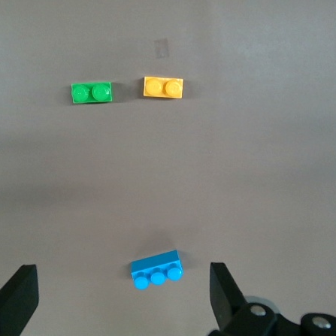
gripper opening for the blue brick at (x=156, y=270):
0.055 m
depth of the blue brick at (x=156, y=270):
0.538 m
